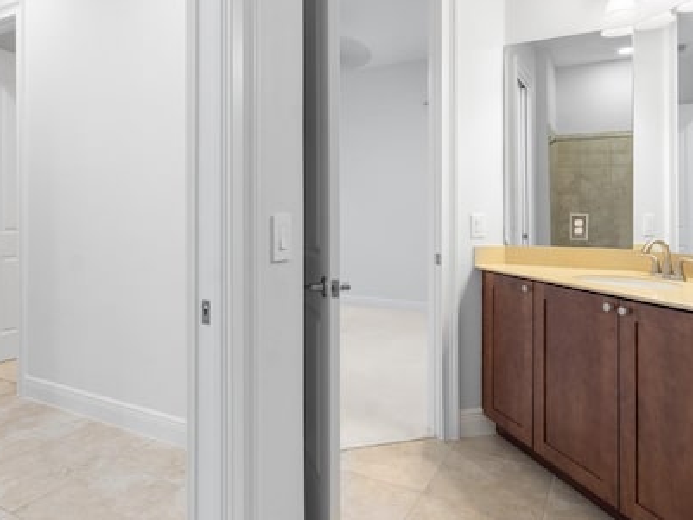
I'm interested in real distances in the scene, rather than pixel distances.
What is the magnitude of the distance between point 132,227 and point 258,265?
5.86 ft

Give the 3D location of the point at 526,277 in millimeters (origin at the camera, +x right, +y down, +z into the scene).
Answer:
(792, 73, 2279)

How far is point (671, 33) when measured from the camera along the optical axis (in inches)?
87.1

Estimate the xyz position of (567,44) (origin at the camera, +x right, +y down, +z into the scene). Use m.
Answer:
(1.10, -1.08, 2.53)

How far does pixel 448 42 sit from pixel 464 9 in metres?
0.20

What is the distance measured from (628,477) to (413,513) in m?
0.76

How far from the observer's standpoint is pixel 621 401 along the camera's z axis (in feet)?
5.91

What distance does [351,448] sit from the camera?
2561 millimetres

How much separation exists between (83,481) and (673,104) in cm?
304

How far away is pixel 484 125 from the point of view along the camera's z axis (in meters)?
2.62

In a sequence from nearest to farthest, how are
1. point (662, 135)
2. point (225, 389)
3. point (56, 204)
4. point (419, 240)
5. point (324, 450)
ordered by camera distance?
point (225, 389), point (324, 450), point (662, 135), point (56, 204), point (419, 240)

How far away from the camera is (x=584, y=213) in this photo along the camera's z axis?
99.9 inches

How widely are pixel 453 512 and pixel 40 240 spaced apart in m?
2.79

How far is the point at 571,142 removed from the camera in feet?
8.45

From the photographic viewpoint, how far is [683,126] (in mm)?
2197

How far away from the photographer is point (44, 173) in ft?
10.2

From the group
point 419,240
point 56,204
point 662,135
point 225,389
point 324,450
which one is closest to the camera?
point 225,389

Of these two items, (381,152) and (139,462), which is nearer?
(139,462)

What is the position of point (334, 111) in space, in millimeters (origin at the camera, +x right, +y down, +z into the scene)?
(-37, -444, 1502)

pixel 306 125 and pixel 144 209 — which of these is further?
pixel 144 209

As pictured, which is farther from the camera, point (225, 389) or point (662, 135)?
point (662, 135)

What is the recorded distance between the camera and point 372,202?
21.9 ft

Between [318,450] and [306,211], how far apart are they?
756mm
